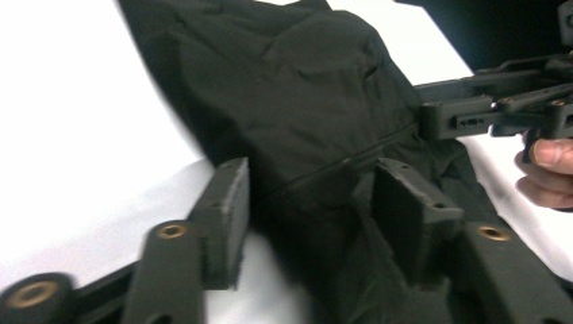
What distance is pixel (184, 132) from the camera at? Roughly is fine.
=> 115 mm
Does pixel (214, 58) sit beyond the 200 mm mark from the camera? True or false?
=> false
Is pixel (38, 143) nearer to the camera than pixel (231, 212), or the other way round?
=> pixel (231, 212)
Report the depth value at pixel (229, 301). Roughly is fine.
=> 97 mm
